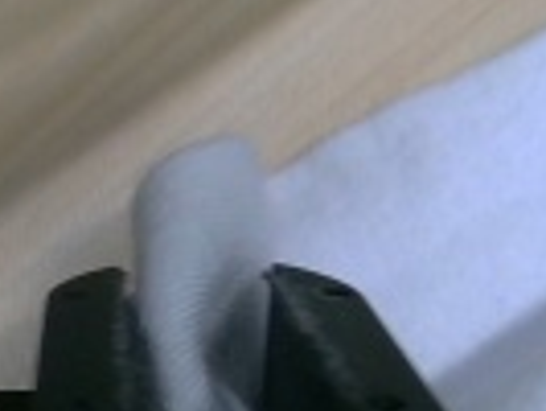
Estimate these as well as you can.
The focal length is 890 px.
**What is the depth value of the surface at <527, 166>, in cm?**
13

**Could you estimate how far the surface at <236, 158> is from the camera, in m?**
0.11

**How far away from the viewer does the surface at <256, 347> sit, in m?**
0.10

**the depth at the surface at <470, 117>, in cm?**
14

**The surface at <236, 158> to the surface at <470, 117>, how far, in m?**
0.04

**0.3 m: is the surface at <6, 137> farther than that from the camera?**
no

